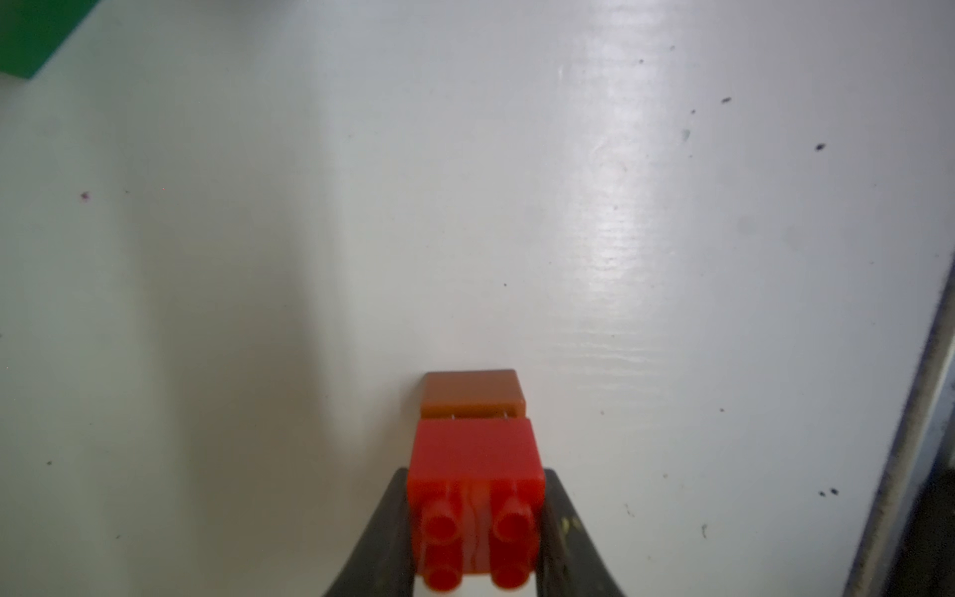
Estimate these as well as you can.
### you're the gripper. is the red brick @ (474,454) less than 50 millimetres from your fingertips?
Yes.

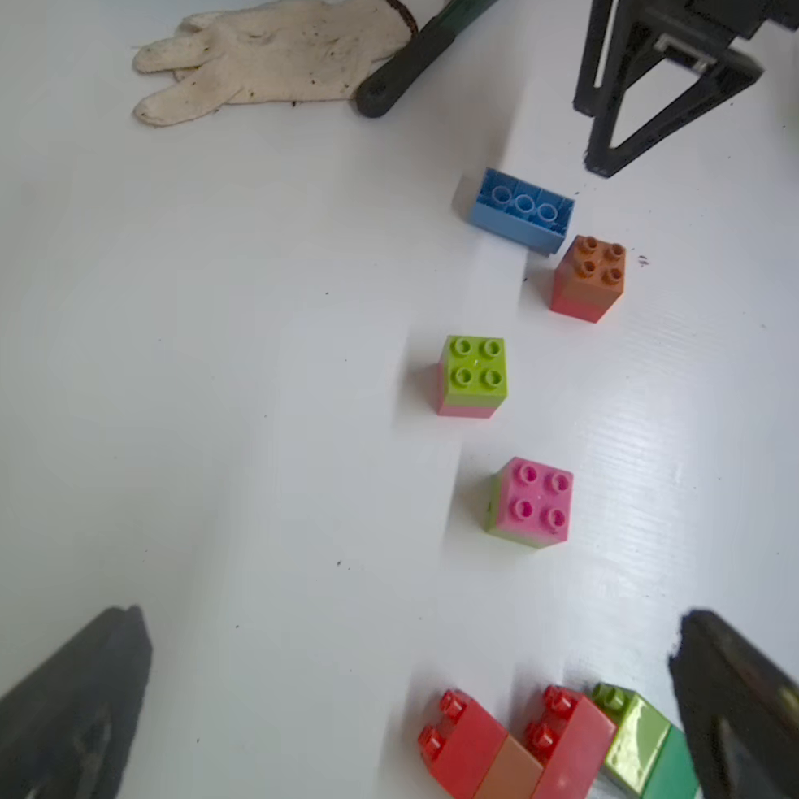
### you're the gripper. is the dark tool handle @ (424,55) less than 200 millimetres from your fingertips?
No.

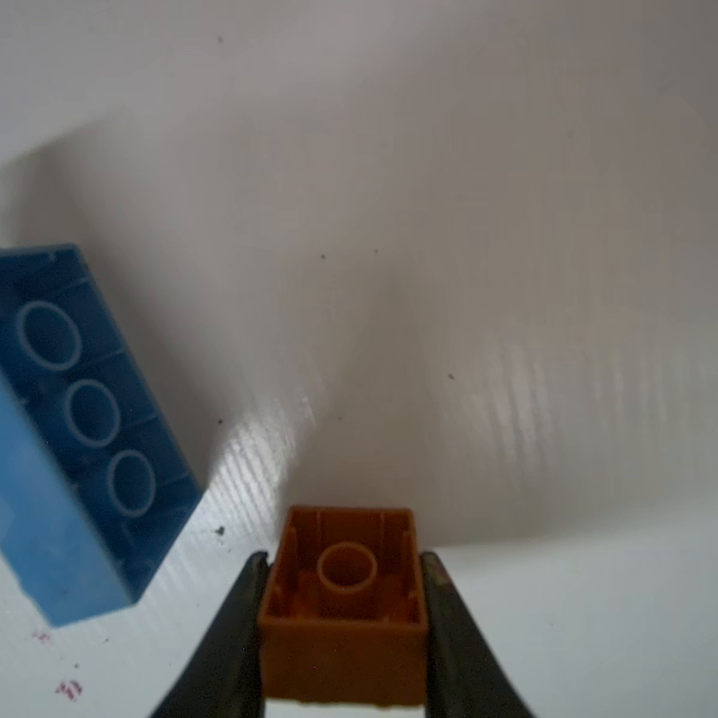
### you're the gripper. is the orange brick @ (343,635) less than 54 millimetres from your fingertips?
Yes.

